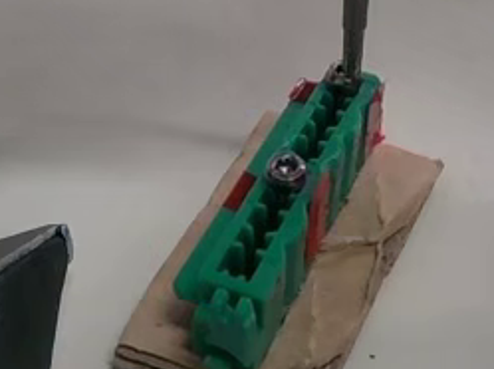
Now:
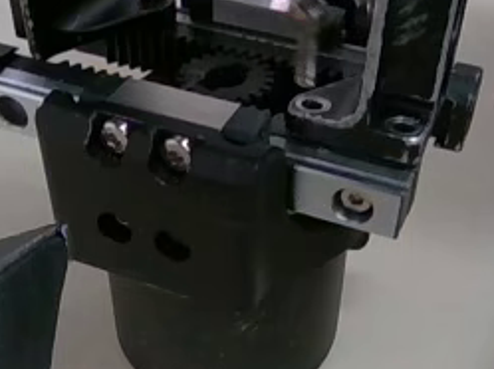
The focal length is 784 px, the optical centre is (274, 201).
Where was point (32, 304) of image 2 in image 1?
on the gripper
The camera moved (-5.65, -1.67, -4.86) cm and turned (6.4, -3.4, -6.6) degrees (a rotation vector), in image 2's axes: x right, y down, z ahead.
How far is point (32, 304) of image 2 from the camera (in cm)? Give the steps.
Same point in image 1: it moves with the camera, so can't triangulate
Depth by eye ≈ 8.6 cm
